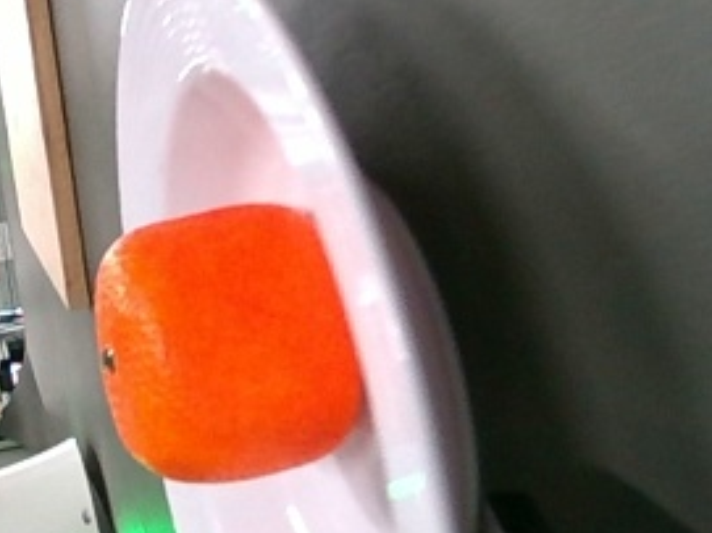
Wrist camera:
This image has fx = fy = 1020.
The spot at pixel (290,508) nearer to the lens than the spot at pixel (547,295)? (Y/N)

N

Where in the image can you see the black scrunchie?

not in view

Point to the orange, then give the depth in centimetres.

(227,340), 20.9 cm

